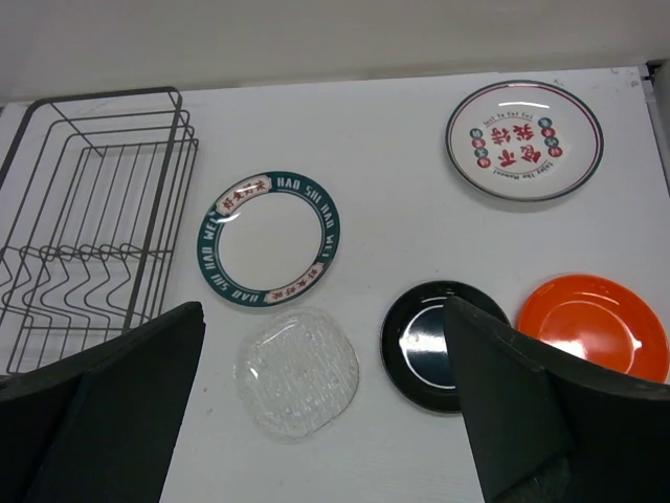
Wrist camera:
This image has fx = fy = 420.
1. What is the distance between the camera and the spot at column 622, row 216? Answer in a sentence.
The camera is 50.4 cm from the spot at column 622, row 216.
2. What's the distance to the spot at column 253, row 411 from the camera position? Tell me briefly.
48.8 cm.
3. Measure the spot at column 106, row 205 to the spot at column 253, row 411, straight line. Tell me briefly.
approx 40.2 cm
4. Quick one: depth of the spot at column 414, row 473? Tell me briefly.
43.6 cm.
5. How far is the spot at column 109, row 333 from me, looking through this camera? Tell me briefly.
Maybe 55.5 cm.
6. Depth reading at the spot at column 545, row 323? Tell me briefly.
About 46.5 cm.
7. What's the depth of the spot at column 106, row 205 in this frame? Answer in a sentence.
The camera is 64.3 cm from the spot at column 106, row 205.
